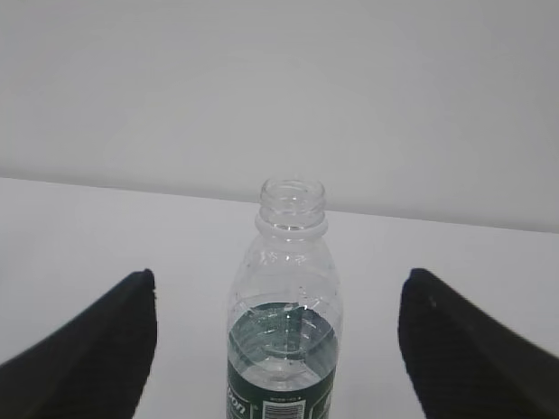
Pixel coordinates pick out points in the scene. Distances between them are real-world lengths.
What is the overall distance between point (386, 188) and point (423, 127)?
0.278 ft

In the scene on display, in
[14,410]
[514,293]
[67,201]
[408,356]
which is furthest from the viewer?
[67,201]

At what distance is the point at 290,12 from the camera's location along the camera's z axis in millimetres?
443

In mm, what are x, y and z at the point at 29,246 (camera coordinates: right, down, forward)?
(-250, 36, 448)

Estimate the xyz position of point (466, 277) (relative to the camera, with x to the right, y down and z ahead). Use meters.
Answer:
(0.179, 0.065, 0.431)

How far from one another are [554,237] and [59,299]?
0.510m

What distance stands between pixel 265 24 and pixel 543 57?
0.278m

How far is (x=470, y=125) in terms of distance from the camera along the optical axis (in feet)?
1.578

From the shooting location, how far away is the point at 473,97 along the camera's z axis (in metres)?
0.464

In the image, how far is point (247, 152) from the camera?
0.531 m

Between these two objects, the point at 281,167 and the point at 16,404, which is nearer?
the point at 16,404

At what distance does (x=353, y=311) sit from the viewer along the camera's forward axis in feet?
1.257

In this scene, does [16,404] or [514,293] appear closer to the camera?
[16,404]

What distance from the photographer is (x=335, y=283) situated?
416 millimetres

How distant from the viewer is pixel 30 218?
1.619 feet

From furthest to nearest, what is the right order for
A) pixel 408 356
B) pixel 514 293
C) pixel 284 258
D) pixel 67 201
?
pixel 67 201 > pixel 514 293 > pixel 284 258 > pixel 408 356

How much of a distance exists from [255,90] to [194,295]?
9.22 inches

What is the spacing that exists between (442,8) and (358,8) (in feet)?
0.262

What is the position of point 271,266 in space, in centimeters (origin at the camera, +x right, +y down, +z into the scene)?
(-0.4, 2.7, 20.6)

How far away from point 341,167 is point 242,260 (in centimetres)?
17.2

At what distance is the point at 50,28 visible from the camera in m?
0.481

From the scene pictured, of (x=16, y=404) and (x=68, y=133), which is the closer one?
(x=16, y=404)

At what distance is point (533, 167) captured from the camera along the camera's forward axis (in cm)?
49.8
